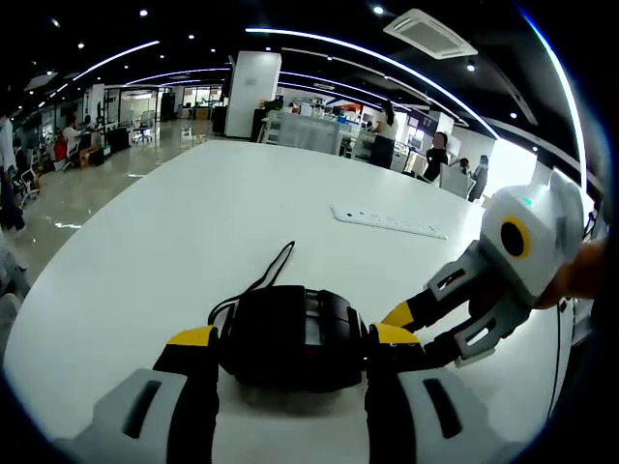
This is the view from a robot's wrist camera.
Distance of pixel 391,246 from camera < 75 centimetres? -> yes
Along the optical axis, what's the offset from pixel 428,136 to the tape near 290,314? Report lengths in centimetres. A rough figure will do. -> -271
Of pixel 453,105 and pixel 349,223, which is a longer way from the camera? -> pixel 453,105
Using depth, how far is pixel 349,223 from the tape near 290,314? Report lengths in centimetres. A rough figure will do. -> 29
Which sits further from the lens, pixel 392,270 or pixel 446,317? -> pixel 392,270
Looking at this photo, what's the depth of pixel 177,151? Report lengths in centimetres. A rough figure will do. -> 293
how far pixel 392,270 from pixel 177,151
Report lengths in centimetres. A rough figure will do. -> 387
